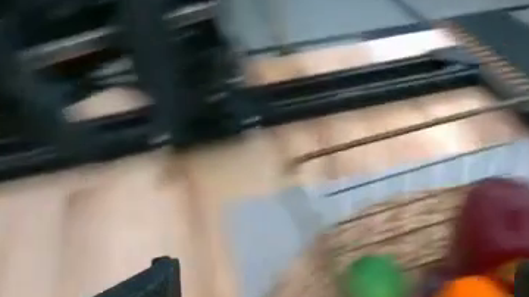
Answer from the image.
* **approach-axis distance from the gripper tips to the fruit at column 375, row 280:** 195 mm
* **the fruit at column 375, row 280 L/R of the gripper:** right
